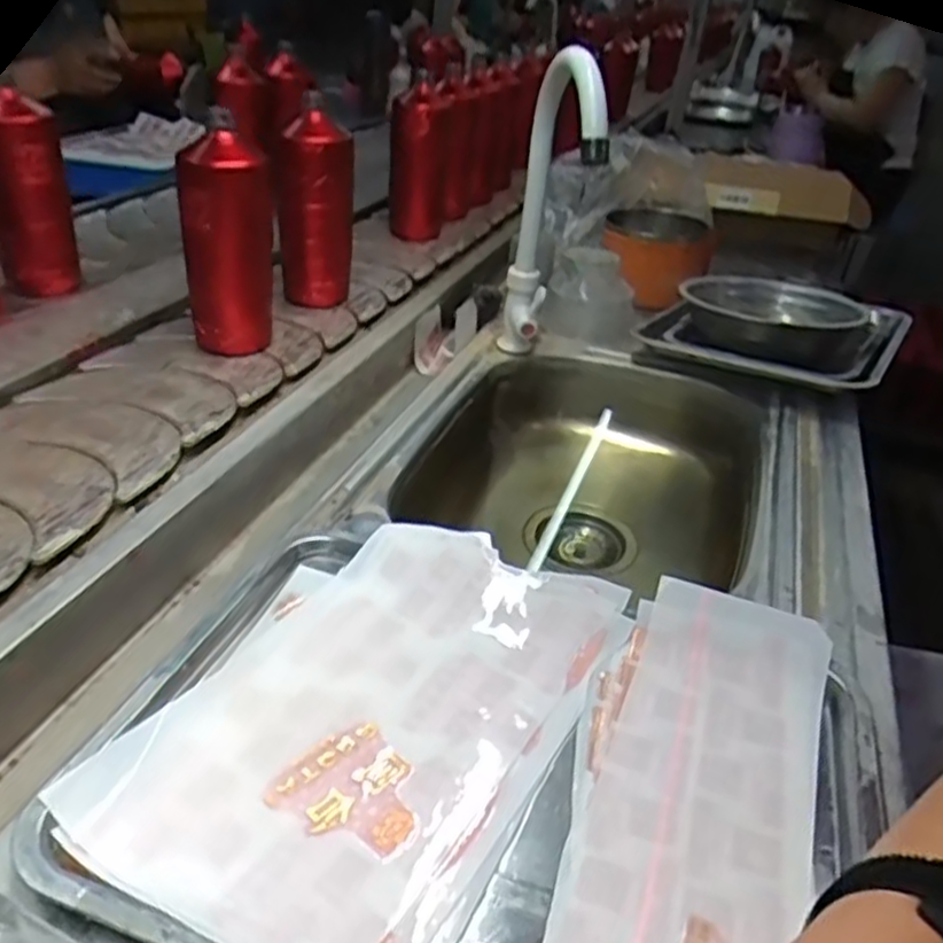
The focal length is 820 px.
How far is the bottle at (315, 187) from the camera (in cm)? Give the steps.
Endpoints: (315, 92), (315, 308)
Real size ≈ 22.6 cm
Apparent size = 308 - 92 = 216 px
Depth = focal length × real size / apparent size = 820 × 22.6 / 216 = 85.8 cm
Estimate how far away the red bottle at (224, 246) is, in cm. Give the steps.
Endpoints: (216, 106), (238, 356)
Real size ≈ 22.8 cm
Apparent size = √((238 - 216)² + (356 - 106)²) = 251 px
Depth = focal length × real size / apparent size = 820 × 22.8 / 251 = 74.5 cm
